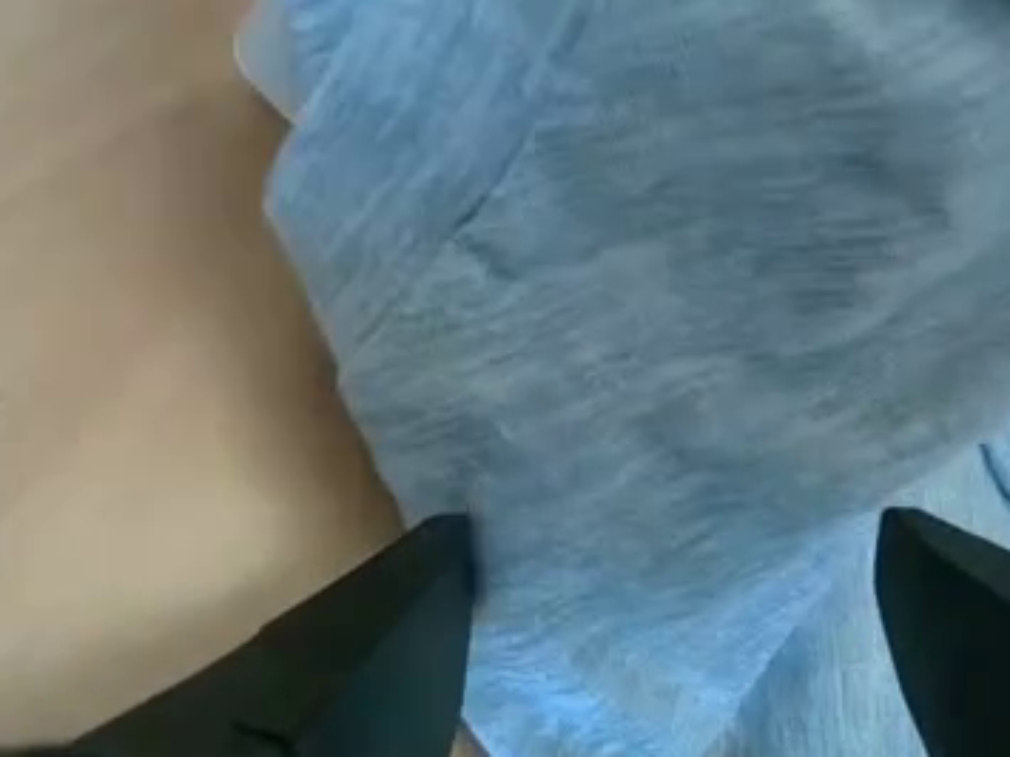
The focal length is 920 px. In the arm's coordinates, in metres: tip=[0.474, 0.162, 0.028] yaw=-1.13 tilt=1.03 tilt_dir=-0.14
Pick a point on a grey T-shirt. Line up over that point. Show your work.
Grey T-shirt: pixel (752, 268)
Going straight down, the gripper lands at: (629, 578)
Error right in the image: about -0.013 m (as if seen from straight overhead; perspective puts the point's pixel right of the landing spot)
Error up in the image: about 0.025 m
Image right, in the arm's axes = (cos(yaw), sin(yaw)) = (cos(-1.13), sin(-1.13)) = (0.427, -0.904)
Image up, in the arm's axes = (-sin(yaw), cos(yaw)) = (0.904, 0.427)
Move = error right * image right + error up * image up = -0.013 * (0.427, -0.904) + 0.025 * (0.904, 0.427) = (0.017, 0.022) m
Goal = tip + move = (0.474, 0.162) + (0.017, 0.022) = (0.491, 0.184) m
Distance to move = sqrt(0.017^2 + 0.022^2) = 0.028 m
Lined up to begin with (within 0.02 m)? 0.028 >= 0.02, so no
